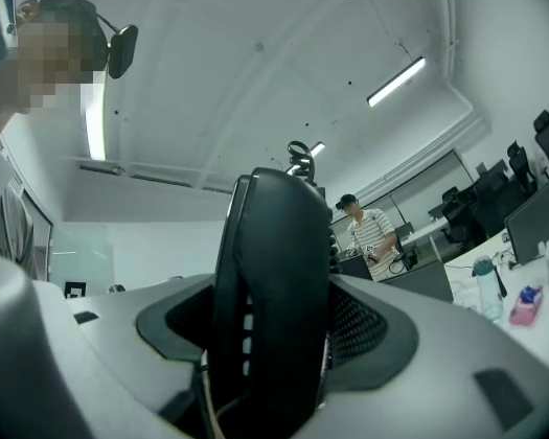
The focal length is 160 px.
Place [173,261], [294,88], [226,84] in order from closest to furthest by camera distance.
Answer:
[226,84], [294,88], [173,261]

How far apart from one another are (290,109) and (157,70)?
80.21 inches

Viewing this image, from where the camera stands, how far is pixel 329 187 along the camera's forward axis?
3872 millimetres

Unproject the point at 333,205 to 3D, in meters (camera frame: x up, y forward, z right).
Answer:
(0.319, 3.610, 1.391)

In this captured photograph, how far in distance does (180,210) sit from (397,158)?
4.513 m

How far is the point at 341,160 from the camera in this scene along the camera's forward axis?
11.638 ft

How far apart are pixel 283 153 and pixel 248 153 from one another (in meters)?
0.815

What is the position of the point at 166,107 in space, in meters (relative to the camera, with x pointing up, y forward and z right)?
(1.537, 1.609, -1.522)

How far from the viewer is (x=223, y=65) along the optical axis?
1357 millimetres

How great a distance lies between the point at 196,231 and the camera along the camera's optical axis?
279.0 cm

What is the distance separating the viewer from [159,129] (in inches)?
73.17

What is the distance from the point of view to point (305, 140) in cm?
308.1

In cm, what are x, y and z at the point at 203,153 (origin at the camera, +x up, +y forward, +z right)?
(121.4, 260.8, -132.8)

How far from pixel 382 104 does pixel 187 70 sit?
346.3 centimetres

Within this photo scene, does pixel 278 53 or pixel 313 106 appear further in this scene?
pixel 313 106

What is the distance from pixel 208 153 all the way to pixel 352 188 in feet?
10.548

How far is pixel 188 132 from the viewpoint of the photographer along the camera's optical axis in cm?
210.9

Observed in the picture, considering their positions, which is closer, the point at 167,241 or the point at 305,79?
the point at 305,79

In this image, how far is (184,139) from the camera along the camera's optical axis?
7.246 feet

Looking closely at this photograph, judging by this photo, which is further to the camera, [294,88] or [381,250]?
[294,88]

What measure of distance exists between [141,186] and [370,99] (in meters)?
4.245

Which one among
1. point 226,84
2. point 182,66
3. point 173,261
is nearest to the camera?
point 182,66

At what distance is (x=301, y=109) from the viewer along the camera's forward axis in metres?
2.295
